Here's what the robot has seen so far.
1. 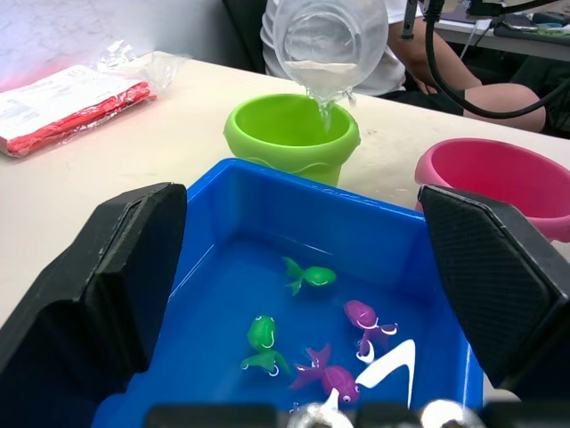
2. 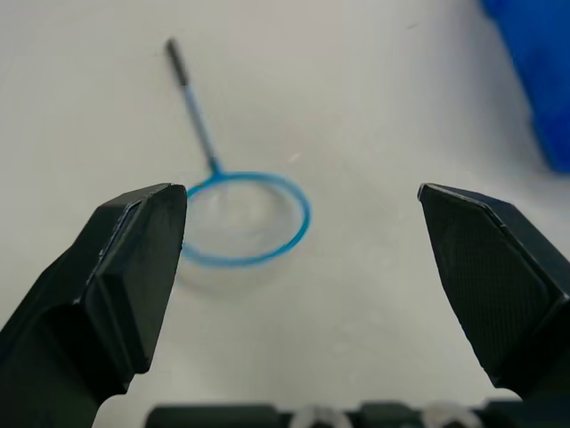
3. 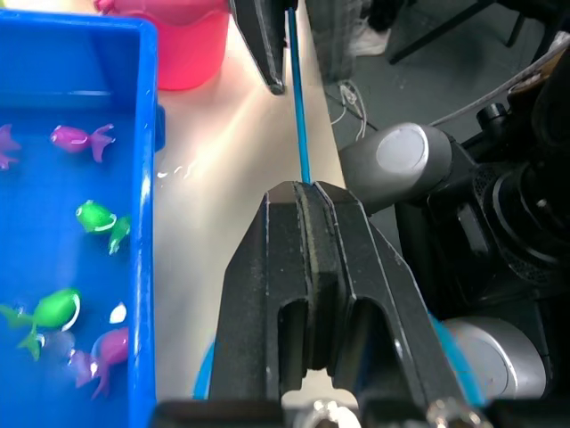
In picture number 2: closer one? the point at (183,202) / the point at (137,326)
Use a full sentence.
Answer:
Comparing the point at (183,202) with the point at (137,326), the nearer to the camera is the point at (137,326).
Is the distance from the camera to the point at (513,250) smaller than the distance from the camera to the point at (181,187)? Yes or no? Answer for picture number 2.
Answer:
yes
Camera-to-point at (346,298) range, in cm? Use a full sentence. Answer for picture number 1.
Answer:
Seen from the camera, the point at (346,298) lies at a depth of 25.7 cm.
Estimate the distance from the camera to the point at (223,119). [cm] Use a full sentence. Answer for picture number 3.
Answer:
The estimated depth of the point at (223,119) from the camera is 32.1 cm.
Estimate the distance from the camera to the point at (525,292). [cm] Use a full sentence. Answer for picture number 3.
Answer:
From where the picture was taken, the point at (525,292) is about 33.8 cm away.
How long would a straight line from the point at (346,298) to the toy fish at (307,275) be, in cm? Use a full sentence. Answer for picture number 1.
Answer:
The real-world distance between the point at (346,298) and the toy fish at (307,275) is approximately 3.3 cm.
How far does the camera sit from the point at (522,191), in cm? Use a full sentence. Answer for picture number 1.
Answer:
Relative to the camera, the point at (522,191) sits at a depth of 28.9 cm.
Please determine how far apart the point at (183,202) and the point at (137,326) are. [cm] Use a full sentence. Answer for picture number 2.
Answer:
Going straight from the point at (183,202) to the point at (137,326) covers 4.1 cm.
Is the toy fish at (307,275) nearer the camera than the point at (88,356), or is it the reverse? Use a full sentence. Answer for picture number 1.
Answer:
For the toy fish at (307,275) versus the point at (88,356), closer to the camera is the point at (88,356).
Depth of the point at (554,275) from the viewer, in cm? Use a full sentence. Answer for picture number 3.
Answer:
The distance from the camera to the point at (554,275) is 32.1 cm.
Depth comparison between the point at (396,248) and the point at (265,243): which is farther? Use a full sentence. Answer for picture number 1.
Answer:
Ranking the point at (396,248) and the point at (265,243) by depth, the farther comes out as the point at (265,243).
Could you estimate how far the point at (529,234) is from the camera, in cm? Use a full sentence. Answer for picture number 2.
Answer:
Seen from the camera, the point at (529,234) lies at a depth of 6.4 cm.
